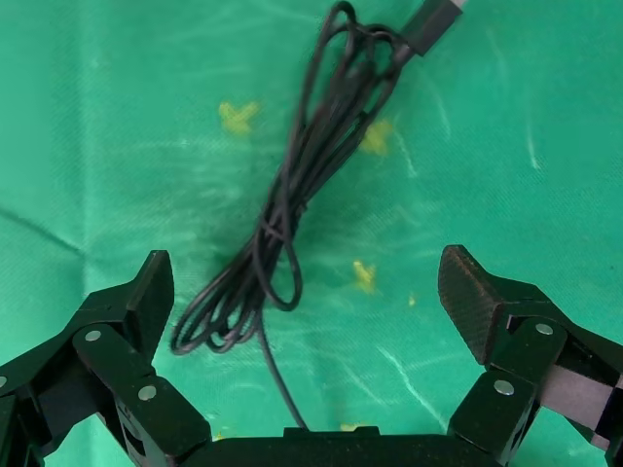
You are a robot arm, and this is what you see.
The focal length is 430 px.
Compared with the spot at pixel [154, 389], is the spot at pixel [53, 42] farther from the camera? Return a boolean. true
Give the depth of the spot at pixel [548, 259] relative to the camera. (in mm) 207 mm
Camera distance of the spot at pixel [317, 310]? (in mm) 184 mm
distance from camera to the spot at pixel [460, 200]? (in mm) 189 mm
